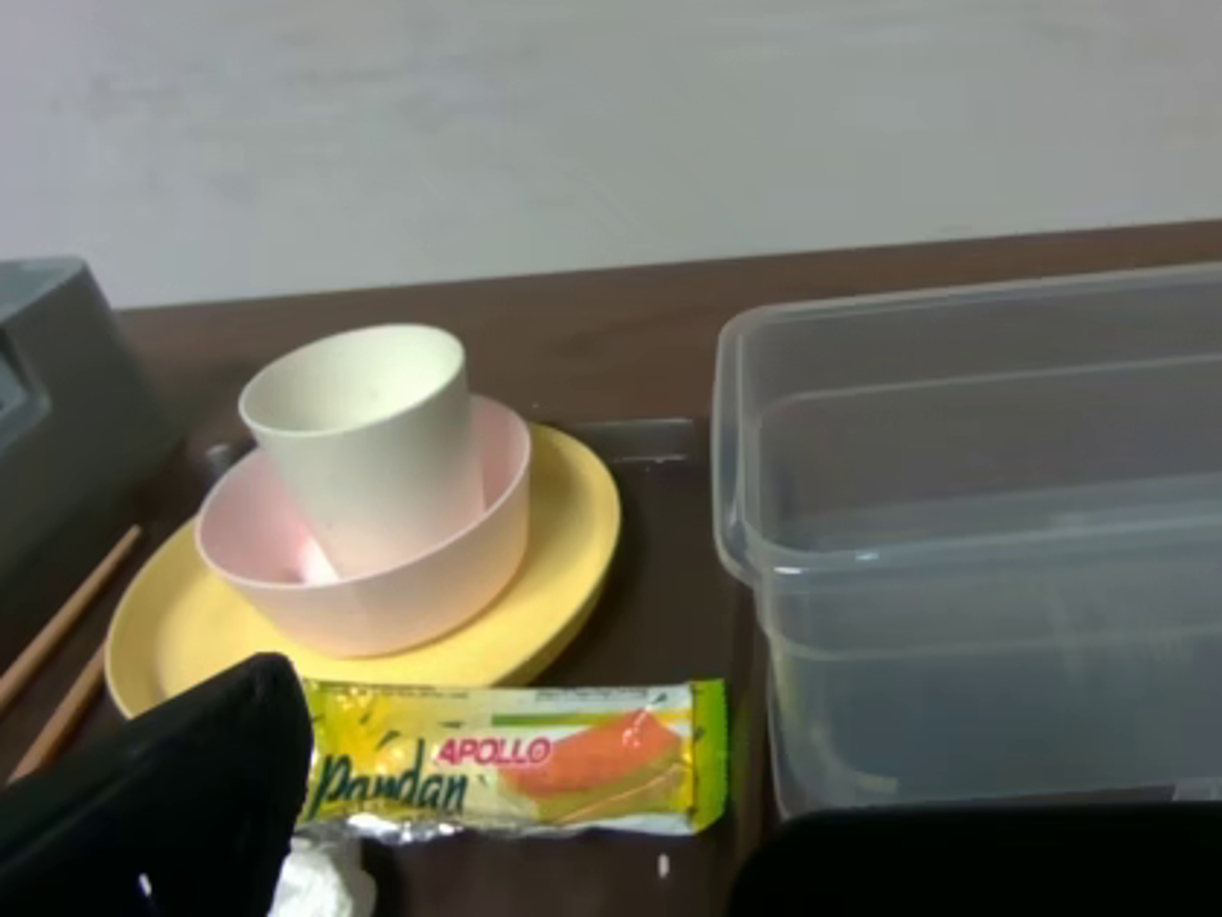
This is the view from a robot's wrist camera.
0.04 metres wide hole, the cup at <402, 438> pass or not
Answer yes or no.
no
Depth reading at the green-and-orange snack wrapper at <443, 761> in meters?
Roughly 0.269 metres.
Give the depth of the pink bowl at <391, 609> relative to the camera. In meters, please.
That's 0.313 metres.
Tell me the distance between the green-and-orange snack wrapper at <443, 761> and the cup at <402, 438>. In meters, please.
That's roughly 0.099 metres.
